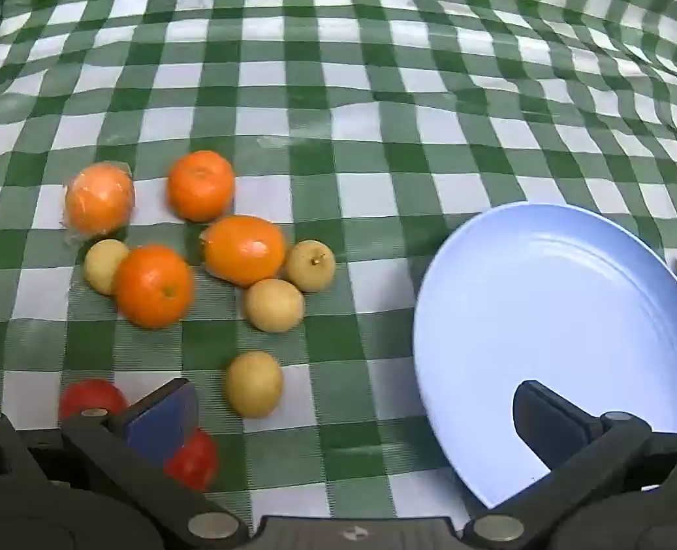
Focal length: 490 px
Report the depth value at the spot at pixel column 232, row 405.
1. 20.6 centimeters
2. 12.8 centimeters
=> 1
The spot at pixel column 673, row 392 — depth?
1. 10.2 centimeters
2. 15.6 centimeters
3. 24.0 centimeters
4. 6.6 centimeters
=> 3
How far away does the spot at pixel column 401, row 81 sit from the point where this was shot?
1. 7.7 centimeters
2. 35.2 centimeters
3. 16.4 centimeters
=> 2
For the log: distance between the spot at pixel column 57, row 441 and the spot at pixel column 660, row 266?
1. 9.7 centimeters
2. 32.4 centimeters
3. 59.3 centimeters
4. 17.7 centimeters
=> 2
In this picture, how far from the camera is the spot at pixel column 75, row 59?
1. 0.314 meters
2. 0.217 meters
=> 1
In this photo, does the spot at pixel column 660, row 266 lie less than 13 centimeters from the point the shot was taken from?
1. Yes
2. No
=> 2
